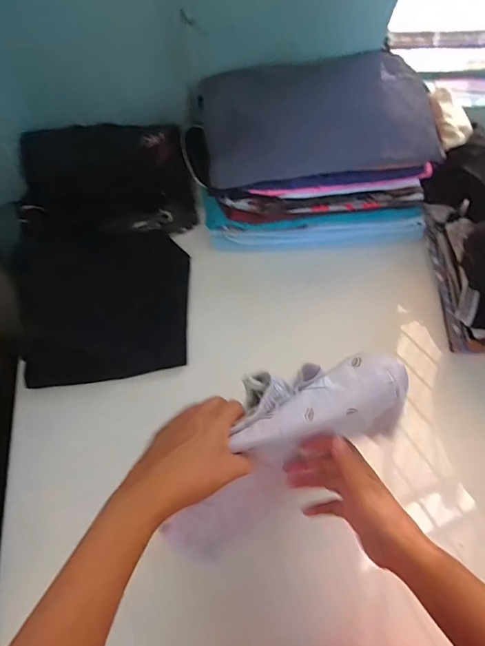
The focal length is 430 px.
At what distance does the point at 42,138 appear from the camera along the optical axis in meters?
0.635

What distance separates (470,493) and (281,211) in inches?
17.46

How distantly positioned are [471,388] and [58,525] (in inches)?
22.53

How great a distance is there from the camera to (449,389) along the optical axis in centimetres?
58.8

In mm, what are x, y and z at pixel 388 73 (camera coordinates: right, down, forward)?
(198, -338, 581)

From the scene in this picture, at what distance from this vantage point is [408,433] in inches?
22.13

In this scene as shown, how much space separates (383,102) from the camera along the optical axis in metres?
0.577

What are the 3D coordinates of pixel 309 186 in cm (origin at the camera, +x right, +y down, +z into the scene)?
(9.3, -19.0, 59.4)

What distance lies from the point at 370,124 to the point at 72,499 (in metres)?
0.628

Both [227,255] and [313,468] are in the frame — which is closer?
[313,468]

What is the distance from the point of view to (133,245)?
63.5 cm

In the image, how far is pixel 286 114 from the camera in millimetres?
581

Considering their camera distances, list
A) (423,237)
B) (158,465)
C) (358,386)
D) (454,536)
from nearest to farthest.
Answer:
(158,465) → (358,386) → (454,536) → (423,237)

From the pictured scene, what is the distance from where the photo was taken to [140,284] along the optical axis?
61.5cm

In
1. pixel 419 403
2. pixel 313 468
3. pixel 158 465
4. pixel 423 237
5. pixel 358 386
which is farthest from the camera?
pixel 423 237

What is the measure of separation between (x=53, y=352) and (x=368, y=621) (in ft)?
1.639

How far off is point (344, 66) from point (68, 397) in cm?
58.5

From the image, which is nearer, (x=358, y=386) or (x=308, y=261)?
(x=358, y=386)

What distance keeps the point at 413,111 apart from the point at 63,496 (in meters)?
0.674

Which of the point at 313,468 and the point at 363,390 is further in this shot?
the point at 313,468

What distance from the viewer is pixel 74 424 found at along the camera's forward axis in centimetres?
56.9

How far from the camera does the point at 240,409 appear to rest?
389 mm

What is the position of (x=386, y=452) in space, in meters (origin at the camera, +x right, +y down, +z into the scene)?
(0.185, 0.166, 0.551)
